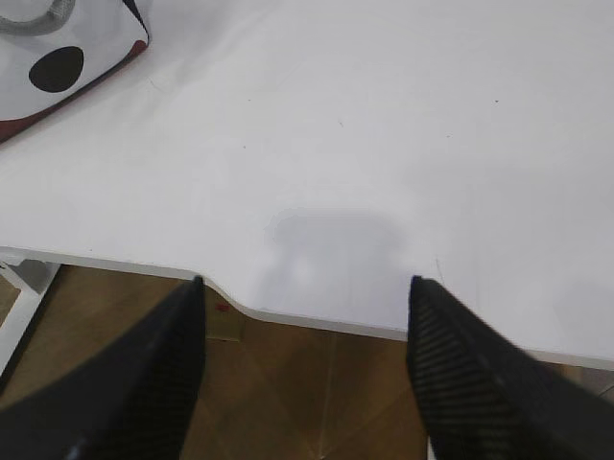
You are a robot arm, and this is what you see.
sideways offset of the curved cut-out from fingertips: left by 0.9 cm
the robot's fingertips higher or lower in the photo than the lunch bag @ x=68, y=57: lower
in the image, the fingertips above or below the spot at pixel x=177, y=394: above
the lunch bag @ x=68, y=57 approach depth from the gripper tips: 36.6 cm
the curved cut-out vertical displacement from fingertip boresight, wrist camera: down by 13.1 cm
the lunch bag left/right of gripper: left
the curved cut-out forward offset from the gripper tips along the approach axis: 17.3 cm
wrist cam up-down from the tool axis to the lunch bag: up by 2.2 cm
